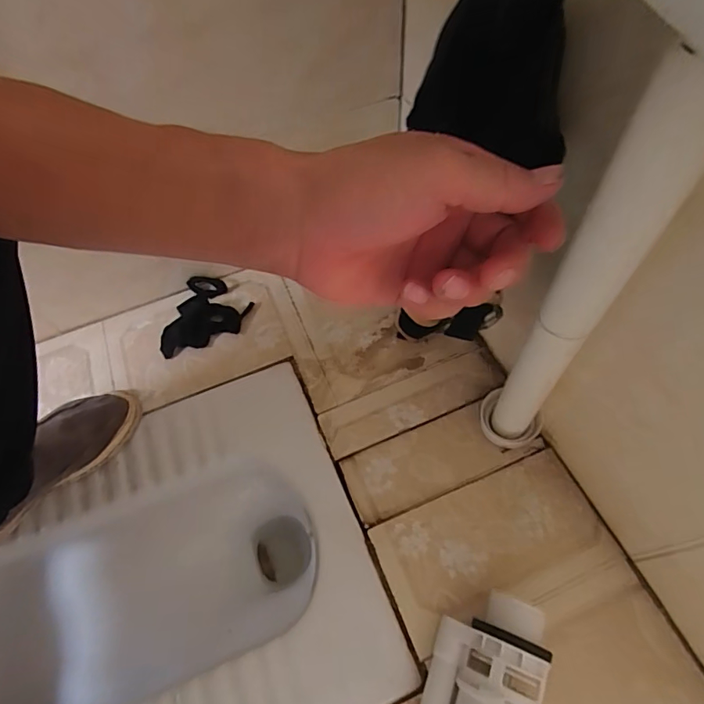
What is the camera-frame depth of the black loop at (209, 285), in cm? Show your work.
Opposite edges: (186, 285), (228, 290)
True size across the view ≈ 6.9 cm
Size in the image = sqrt((228 - 186)^2 + (290 - 285)^2) = 42 px
Focal length ≈ 460 px
Distance from the camera = focal length * true size / size in the image = 460 * 6.9 / 42 = 75.6 cm
